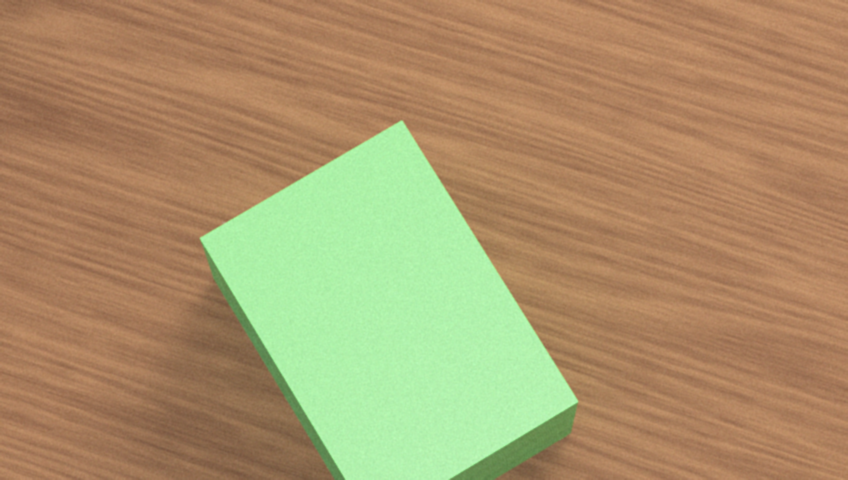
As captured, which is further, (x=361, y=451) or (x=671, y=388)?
(x=671, y=388)

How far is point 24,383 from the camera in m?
0.68

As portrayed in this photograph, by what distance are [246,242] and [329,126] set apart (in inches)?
2.22

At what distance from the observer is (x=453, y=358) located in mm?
644

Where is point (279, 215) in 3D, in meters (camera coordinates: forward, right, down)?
(0.652, -0.032, -0.005)

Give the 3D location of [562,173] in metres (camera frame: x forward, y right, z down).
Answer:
(0.694, 0.032, -0.015)

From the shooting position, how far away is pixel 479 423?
2.103ft

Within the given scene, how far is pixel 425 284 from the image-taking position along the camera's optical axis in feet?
2.13

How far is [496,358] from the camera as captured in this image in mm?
644

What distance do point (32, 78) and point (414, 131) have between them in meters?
0.09

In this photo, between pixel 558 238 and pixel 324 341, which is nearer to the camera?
pixel 324 341

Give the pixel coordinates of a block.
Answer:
(389, 322)

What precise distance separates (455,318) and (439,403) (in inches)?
0.75

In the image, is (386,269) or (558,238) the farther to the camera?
(558,238)

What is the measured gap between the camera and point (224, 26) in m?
0.70

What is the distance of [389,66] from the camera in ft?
2.30

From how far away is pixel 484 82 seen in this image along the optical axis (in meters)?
0.70

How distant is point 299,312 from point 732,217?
11.0cm
